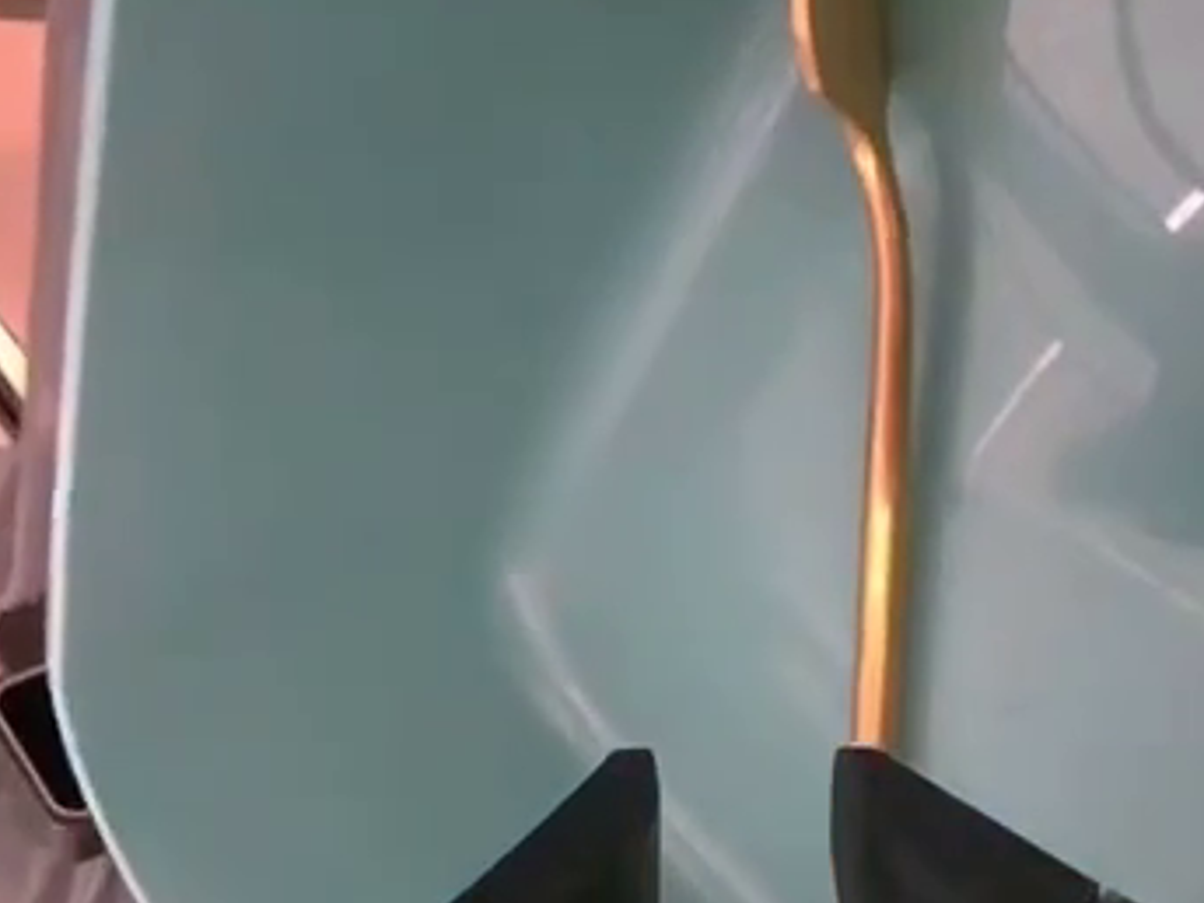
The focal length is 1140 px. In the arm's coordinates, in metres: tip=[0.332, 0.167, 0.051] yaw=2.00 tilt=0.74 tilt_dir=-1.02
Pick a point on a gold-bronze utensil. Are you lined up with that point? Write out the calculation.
Gold-bronze utensil: pixel (873, 453)
Spot straight below the gripper: (1031, 600)
Gap right in the picture ≈ -0.022 m
Gap up in the picture ≈ 0.016 m
Picture right, in the arm's axes = (cos(yaw), sin(yaw)) = (cos(2.00), sin(2.00)) = (-0.416, 0.909)
Picture up, in the arm's axes = (-sin(yaw), cos(yaw)) = (-0.909, -0.416)
Move = gap right × picture right + gap up × picture up = -0.022 × (-0.416, 0.909) + 0.016 × (-0.909, -0.416) = (-0.005, -0.027) m
Goal = tip + move = (0.332, 0.167) + (-0.005, -0.027) = (0.327, 0.140) m
Length of the move = √((-0.005)² + (-0.027)²) = 0.027 m
Lined up (within 0.02 m)? 0.027 ≥ 0.02, so no
